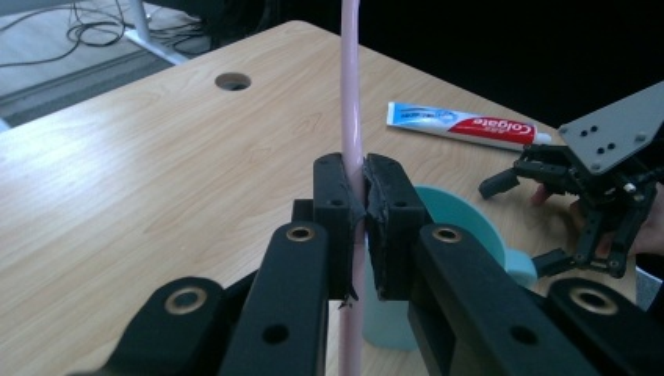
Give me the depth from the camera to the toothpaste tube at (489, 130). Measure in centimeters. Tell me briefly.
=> Roughly 42.9 centimeters.
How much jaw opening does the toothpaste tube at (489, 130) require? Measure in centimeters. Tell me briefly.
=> I'd estimate 3.5 centimeters.
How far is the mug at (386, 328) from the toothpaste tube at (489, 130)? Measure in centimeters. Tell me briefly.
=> Looks like 31.0 centimeters.
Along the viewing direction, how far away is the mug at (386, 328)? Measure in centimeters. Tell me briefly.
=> 22.4 centimeters from the camera.
